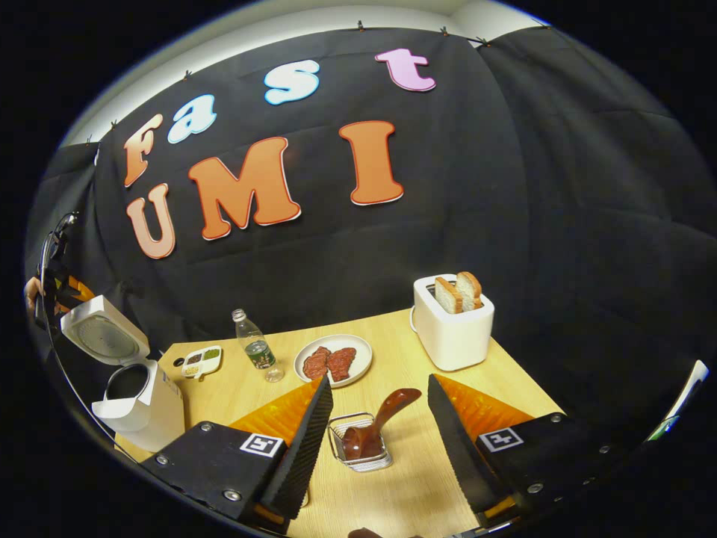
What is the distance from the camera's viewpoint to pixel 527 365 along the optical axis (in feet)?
2.50

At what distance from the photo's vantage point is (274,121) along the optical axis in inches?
22.86

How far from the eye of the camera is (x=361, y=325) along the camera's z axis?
27.98 inches

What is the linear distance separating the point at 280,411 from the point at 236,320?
1.404 ft

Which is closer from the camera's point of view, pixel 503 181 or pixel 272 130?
pixel 272 130

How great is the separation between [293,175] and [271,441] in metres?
0.72

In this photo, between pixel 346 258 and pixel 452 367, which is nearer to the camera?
pixel 452 367

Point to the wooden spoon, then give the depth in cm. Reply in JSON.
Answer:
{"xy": [400, 400], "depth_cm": 21.4}

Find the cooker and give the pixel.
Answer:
[137, 396]

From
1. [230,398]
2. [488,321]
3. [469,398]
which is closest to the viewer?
[469,398]

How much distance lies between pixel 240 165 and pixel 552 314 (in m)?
1.20

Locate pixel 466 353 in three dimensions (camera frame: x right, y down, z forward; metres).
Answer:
(0.211, 0.188, 0.413)

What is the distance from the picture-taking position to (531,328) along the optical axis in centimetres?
75.4

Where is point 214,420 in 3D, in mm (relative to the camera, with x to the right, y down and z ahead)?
(-343, 390, 373)

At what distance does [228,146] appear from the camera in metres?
0.59

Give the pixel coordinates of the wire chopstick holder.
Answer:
[376,465]

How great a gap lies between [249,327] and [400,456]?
0.41 meters

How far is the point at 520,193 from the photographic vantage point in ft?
2.30

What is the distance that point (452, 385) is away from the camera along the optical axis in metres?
0.11

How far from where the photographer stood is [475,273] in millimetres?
800
